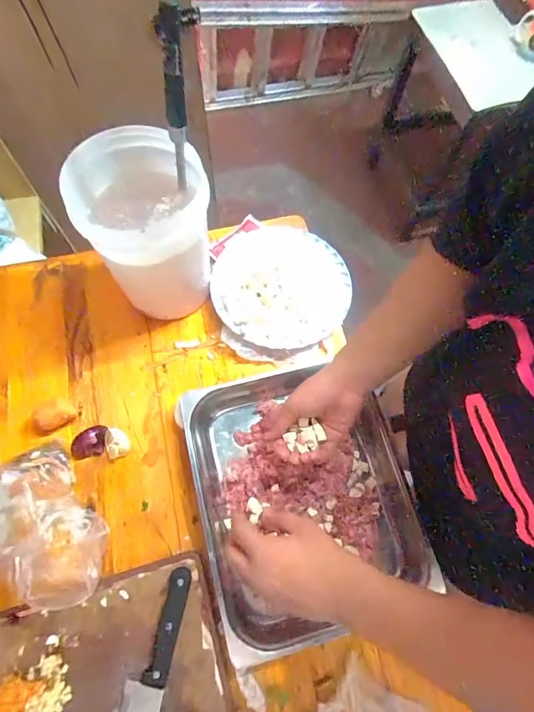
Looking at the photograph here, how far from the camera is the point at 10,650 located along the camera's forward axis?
44.8 centimetres

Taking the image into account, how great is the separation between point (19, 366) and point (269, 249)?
0.436 m

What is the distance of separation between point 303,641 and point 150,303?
1.618ft

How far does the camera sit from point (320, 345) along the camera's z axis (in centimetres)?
61.1

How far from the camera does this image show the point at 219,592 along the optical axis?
456mm

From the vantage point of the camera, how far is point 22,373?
0.614m

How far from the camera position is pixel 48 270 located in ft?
2.141

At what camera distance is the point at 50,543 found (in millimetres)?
496

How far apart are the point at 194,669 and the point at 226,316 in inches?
17.76

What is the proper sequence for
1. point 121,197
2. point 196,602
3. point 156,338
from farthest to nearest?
point 156,338 > point 121,197 > point 196,602

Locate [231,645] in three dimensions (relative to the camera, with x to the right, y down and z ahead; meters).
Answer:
(-0.039, 0.316, 0.430)

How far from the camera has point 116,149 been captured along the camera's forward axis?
0.487 m

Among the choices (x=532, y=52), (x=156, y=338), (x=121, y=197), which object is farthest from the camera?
(x=532, y=52)

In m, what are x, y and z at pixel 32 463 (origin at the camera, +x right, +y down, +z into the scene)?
(-0.296, 0.136, 0.497)

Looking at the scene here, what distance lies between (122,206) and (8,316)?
0.887 feet

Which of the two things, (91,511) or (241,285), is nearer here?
(91,511)

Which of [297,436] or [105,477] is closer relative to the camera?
[297,436]

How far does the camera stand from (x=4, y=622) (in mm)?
459

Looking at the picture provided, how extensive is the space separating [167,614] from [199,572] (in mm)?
56

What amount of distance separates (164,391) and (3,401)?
236mm

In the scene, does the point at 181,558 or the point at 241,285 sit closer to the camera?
the point at 181,558

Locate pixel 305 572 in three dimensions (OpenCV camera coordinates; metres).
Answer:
(0.035, 0.196, 0.358)

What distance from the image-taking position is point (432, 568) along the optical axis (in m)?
0.469
